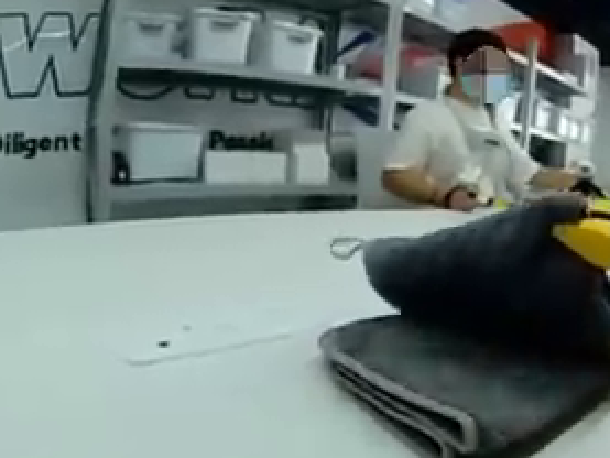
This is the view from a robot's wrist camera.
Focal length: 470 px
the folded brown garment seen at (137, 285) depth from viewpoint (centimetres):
folded brown garment not visible
dark grey folded towel (x, y):
(465, 371)
